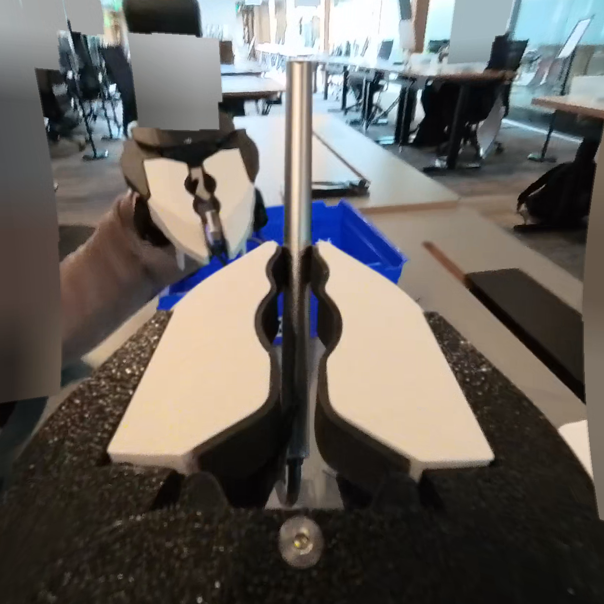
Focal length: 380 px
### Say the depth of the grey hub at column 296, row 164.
The grey hub at column 296, row 164 sits about 12.9 cm away.

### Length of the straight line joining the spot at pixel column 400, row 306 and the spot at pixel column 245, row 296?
Somewhere around 4.0 cm.

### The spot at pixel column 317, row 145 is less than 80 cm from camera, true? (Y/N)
N.

